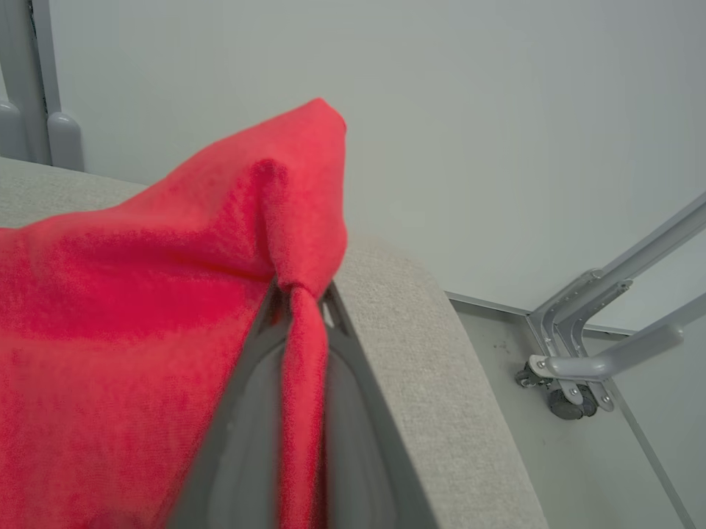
camera range to pixel (x=159, y=167): 0.495 m.
measured depth of pixel (x=576, y=285): 0.840 m.
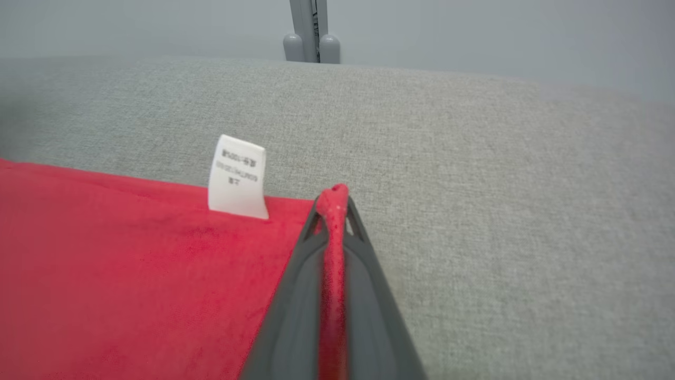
camera range to pixel (x=359, y=85): 0.214 m.
measured depth of pixel (x=187, y=311): 0.109 m.
